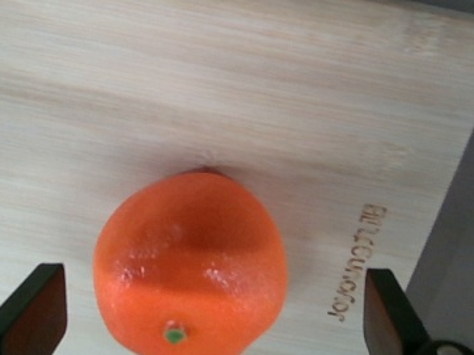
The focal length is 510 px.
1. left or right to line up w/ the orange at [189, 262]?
left
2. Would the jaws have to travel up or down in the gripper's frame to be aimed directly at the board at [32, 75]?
up
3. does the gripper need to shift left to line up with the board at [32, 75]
Yes
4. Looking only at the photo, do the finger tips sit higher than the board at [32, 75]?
No
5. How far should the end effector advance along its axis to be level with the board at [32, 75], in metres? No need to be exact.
0.05
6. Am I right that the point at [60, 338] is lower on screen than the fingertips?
Yes
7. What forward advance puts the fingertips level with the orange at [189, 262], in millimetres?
13
